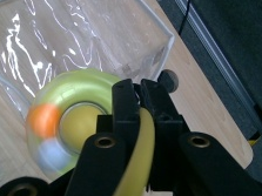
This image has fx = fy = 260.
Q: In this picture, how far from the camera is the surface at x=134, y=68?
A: 50.1 cm
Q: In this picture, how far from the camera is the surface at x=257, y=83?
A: 151.9 cm
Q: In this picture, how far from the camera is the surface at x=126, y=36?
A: 50.4 cm
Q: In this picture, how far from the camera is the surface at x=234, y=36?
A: 150.6 cm
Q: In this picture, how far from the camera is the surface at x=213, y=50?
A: 144.4 cm
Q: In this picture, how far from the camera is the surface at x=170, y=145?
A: 8.4 cm
